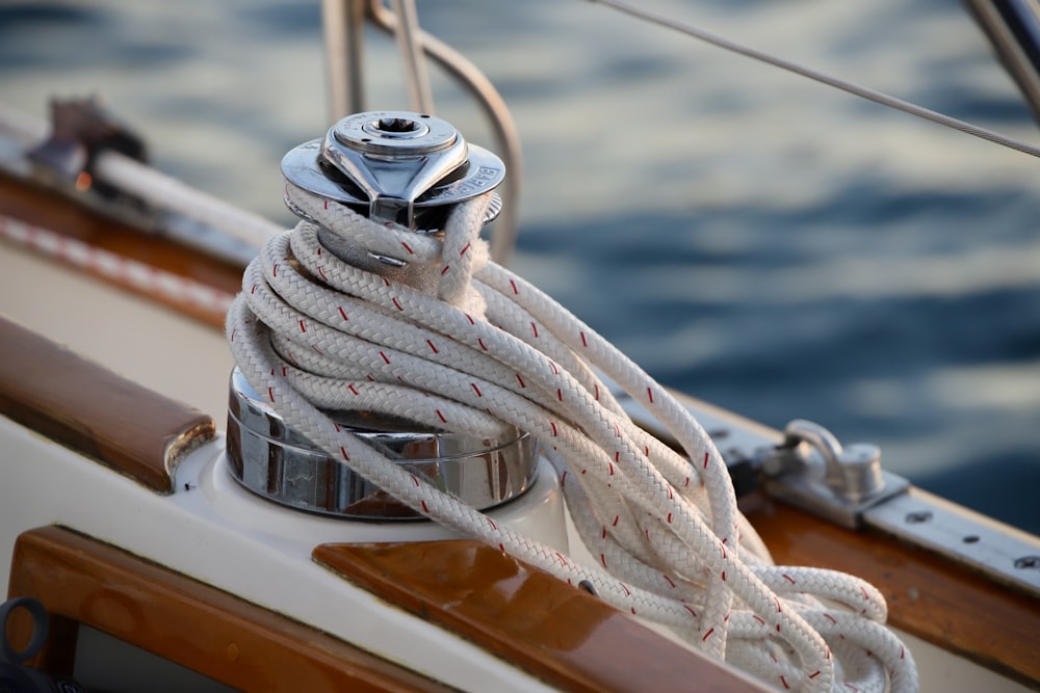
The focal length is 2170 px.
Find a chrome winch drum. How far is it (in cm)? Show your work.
Location: (408, 198)
Opposite edges: (364, 516), (398, 111)
Size in the image = √((398 - 364)² + (516 - 111)²) = 406 px
Actual size ≈ 18.0 cm
Depth = focal length · actual size / size in the image = 2170 · 18.0 / 406 = 96.2 cm
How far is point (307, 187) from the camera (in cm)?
94.9
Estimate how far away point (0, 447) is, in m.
1.026
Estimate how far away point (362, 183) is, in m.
0.945
